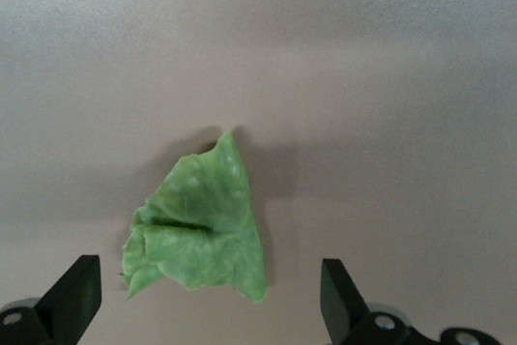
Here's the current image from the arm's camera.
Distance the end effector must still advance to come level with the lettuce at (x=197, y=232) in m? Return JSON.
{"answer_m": 0.06}
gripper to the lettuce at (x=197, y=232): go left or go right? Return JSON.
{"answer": "left"}
